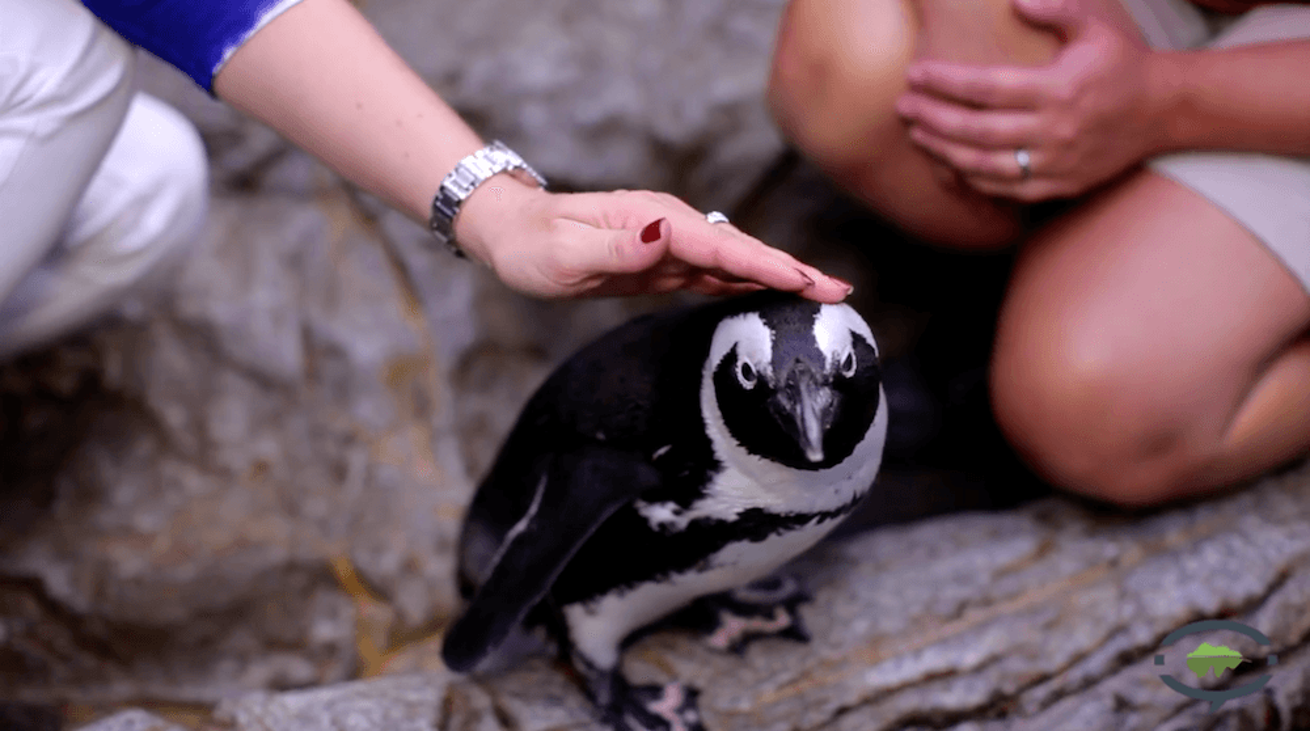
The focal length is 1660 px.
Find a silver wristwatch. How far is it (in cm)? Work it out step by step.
Pixel: (468, 185)
Opposite edges: (430, 228), (510, 149)
Apparent size = √((510 − 430)² + (228 − 149)²) = 112 px
Real size ≈ 5.3 cm
Distance from the camera = focal length × real size ÷ apparent size = 1660 × 5.3 ÷ 112 = 78.6 cm
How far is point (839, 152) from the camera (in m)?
0.971
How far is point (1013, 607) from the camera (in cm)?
93.5
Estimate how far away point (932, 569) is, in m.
0.963
